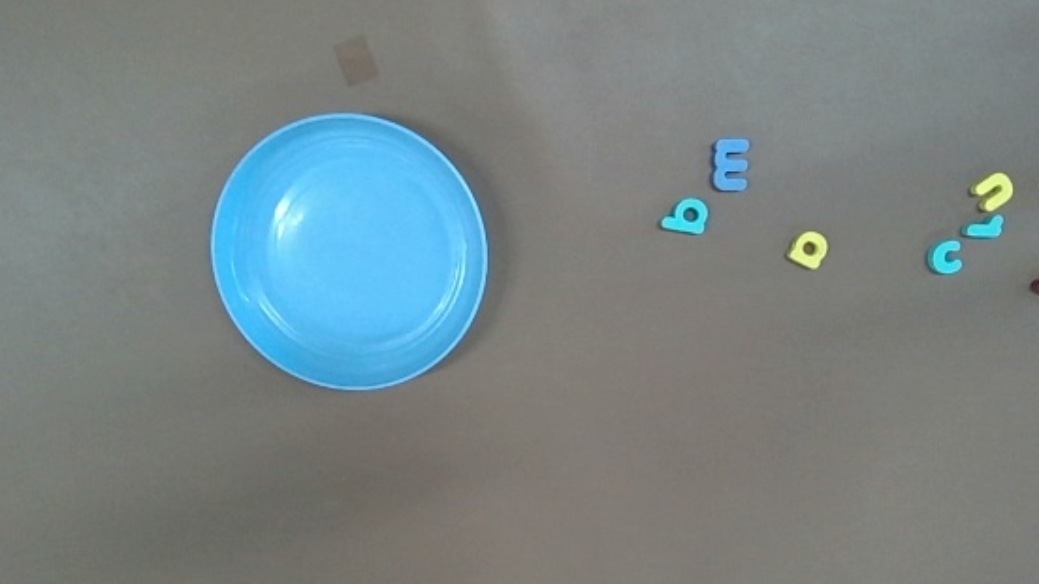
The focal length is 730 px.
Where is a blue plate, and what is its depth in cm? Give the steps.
Location: (347, 230)
Edges: (349, 115), (349, 389)
Apparent size = 389 − 115 = 274 px
True size ≈ 19.7 cm
Distance from the camera = focal length × true size ÷ apparent size = 730 × 19.7 ÷ 274 = 52.5 cm
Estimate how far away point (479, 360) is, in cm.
56.3
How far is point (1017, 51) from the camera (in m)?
0.517
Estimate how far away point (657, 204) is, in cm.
53.9
